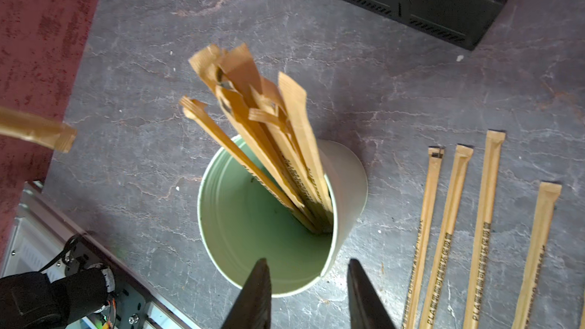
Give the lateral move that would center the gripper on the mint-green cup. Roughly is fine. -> Looks like 6 cm to the left.
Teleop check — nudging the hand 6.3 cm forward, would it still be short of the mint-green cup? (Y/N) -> Y
